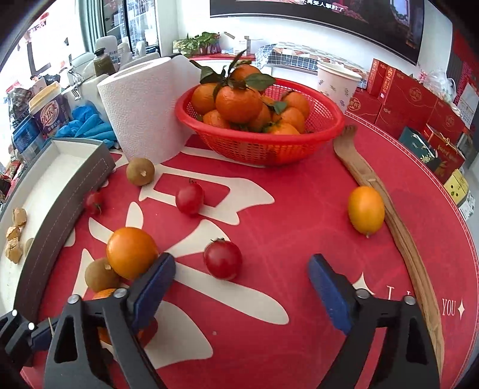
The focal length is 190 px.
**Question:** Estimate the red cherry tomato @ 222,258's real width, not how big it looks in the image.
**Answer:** 2.4 cm

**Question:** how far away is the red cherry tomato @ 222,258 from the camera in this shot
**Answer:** 10.1 cm

